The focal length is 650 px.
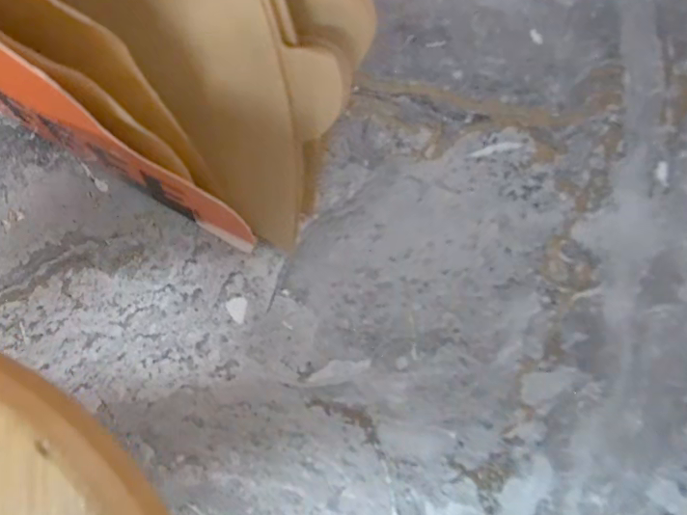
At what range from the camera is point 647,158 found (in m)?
0.169

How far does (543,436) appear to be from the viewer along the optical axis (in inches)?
6.43

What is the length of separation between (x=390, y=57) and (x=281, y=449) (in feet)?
0.299

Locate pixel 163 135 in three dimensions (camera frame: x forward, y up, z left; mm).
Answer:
(119, 22, 34)

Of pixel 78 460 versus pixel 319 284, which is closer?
pixel 78 460

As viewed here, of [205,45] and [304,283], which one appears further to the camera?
[304,283]

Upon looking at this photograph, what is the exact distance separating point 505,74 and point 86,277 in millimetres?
107

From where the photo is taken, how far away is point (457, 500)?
161 mm

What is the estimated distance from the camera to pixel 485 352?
0.537 ft

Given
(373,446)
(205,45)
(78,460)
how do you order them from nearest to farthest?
1. (78,460)
2. (205,45)
3. (373,446)

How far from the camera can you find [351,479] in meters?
0.160

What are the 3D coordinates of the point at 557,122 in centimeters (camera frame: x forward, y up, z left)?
(16.8, 2.7, -4.2)

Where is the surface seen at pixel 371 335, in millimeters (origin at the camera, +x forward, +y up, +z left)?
(163, -17, -5)

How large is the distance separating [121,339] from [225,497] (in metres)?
0.045

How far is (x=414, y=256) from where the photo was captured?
0.164 m

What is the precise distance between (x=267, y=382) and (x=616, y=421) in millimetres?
73

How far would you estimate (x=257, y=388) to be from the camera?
16.0 centimetres

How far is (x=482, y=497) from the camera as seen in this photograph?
0.161 metres

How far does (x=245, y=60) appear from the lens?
0.119 metres

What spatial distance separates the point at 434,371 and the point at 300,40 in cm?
7.7

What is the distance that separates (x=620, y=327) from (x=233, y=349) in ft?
0.270

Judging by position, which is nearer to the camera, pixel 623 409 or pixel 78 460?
pixel 78 460

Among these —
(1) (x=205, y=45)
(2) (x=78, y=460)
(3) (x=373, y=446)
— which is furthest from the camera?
(3) (x=373, y=446)
